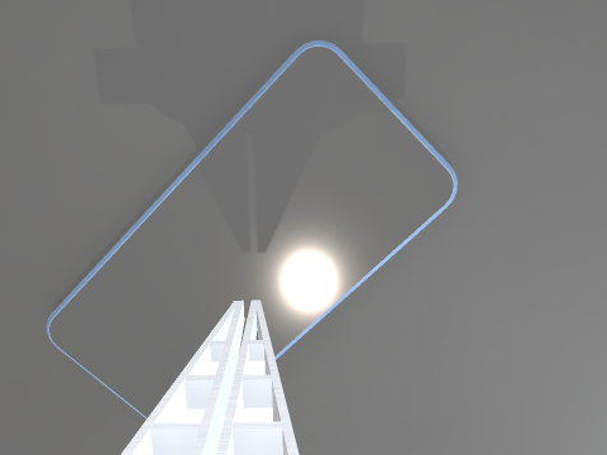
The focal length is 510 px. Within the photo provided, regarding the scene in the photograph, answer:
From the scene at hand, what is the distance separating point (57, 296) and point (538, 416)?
8.19 inches

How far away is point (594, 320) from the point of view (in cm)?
21.0

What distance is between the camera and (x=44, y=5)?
17.5cm

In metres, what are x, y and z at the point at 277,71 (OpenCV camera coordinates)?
(-0.009, -0.053, 0.175)

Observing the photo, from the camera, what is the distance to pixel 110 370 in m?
0.208

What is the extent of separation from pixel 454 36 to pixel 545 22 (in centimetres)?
3.0

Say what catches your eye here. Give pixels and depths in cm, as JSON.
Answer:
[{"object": "phone", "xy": [258, 228], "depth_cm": 19.0}]

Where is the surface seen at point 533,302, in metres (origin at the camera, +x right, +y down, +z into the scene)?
(0.091, 0.030, 0.208)

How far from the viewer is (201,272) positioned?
19.5 cm

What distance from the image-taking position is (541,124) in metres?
0.187

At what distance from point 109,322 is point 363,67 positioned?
0.451 feet

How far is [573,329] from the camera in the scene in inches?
8.31

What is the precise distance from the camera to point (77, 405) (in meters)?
0.222

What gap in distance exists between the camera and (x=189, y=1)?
0.575 feet

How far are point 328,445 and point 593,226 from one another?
14.1 centimetres
